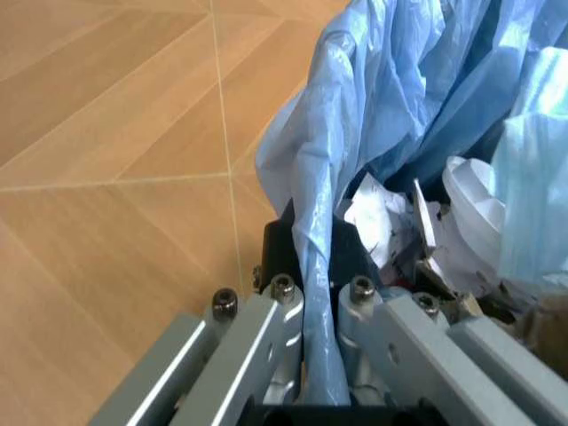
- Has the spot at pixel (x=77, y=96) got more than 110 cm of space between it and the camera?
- no
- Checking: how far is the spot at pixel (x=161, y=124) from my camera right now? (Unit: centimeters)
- approximately 56.6 cm
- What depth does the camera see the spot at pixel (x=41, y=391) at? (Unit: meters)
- approximately 0.362 m
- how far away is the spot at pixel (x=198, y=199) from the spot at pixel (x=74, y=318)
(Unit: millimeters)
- approximately 224 mm
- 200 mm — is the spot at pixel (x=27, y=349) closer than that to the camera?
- no
